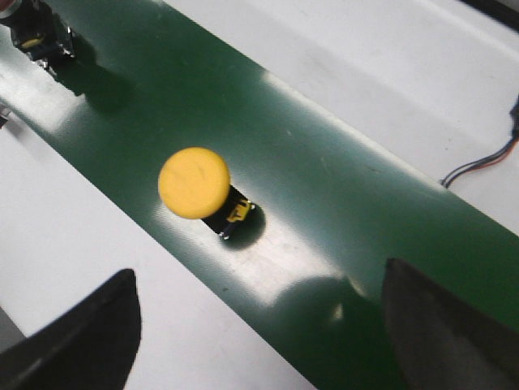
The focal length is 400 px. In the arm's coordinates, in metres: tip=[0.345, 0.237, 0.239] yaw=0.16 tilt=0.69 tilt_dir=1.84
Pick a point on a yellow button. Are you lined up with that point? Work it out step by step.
Yellow button: pixel (193, 178)
Spot straight below the gripper: (287, 309)
Gap right in the picture ≈ -0.032 m
Gap up in the picture ≈ 0.049 m
Picture right, in the arm's axes = (cos(yaw), sin(yaw)) = (cos(0.16), sin(0.16)) = (0.987, 0.159)
Picture up, in the arm's axes = (-sin(yaw), cos(yaw)) = (-0.159, 0.987)
Move = gap right × picture right + gap up × picture up = -0.032 × (0.987, 0.159) + 0.049 × (-0.159, 0.987) = (-0.039, 0.043) m
New position = tip + move = (0.345, 0.237) + (-0.039, 0.043) = (0.306, 0.280) m
Distance to move = √((-0.039)² + 0.043²) = 0.058 m
Lined up (within 0.02 m)? 0.058 ≥ 0.02, so no
